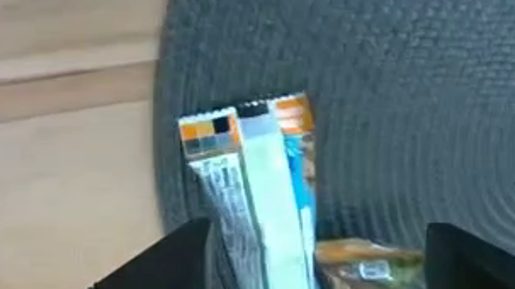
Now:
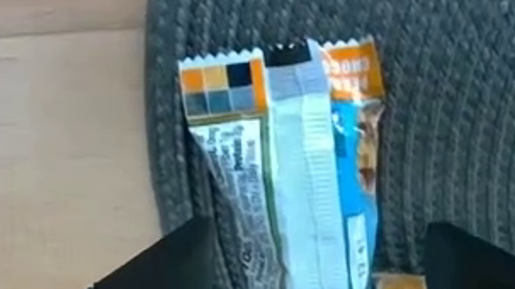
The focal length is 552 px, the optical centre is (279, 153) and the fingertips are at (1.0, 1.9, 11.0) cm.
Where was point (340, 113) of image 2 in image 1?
[289, 142]
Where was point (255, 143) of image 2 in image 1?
[236, 168]
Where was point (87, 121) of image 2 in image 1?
[110, 166]
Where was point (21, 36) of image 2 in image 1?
[62, 112]
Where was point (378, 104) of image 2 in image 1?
[310, 134]
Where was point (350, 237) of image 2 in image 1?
[303, 221]
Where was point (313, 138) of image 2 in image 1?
[274, 161]
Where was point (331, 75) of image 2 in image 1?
[279, 118]
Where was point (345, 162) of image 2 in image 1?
[296, 173]
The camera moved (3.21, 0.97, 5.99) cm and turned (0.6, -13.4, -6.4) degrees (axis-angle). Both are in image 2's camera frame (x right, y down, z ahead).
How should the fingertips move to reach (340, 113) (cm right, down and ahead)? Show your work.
In image 1: (289, 142)
Lens distortion: small
Corrected for the turn = (289, 142) rotated by (-0.6, 13.4, 6.4) degrees = (422, 156)
Shift in x = 422 - 340 = 82 px
Pixels from centre = 422 - 279 = 143 px
Depth = (focal length · move right - pixels from centre · move ahead) / shift = (552 · 3.21 - 143 · 5.99) / 82 = (1771.92 - 856.57) / 82 = 915.35 / 82 = 11.2 cm
Right of the camera = (x - centre x) · depth / focal length = (340 - 279) · 11.2 / 552 = 1.2 cm
Down from the camera = (y - centre y) · depth / focal length = (113 - 153) · 11.2 / 552 = -0.8 cm
Offset = (right, down, depth) - fingertips = (1.2, -0.8, 11.2) - (1.0, 1.9, 11.0) = (0.2, -2.7, 0.2) cm
Between the fingers? no
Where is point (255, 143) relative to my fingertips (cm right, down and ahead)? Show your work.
In image 1: (236, 168)
Lens distortion: small
Corrected for the turn = (236, 168) rotated by (-0.6, 13.4, 6.4) degrees = (364, 176)
Shift in x = 364 - 255 = 109 px
Pixels from centre = 364 - 279 = 85 px
Depth = (focal length · move right - pixels from centre · move ahead) / shift = (552 · 3.21 - 85 · 5.99) / 109 = (1771.92 - 509.15) / 109 = 1262.77 / 109 = 11.6 cm
Right of the camera = (x - centre x) · depth / focal length = (255 - 279) · 11.6 / 552 = -0.5 cm
Down from the camera = (y - centre y) · depth / focal length = (143 - 153) · 11.6 / 552 = -0.2 cm
Offset = (right, down, depth) - fingertips = (-0.5, -0.2, 11.6) - (1.0, 1.9, 11.0) = (-1.5, -2.1, 0.6) cm
Between the fingers? maybe
